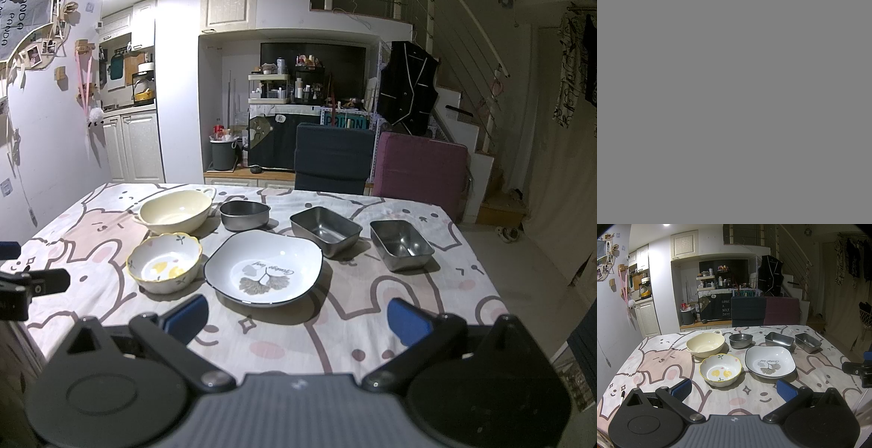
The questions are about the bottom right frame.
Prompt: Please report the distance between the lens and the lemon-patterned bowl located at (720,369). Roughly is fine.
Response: Maybe 48 cm.

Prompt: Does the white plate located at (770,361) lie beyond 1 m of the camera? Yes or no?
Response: No.

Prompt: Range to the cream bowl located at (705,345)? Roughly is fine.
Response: Around 65 cm.

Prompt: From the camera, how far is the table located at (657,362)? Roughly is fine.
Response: The depth is 53 cm.

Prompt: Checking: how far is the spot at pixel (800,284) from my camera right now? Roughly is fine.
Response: Close to 203 cm.

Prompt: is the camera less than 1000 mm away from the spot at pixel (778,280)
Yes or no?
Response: No.

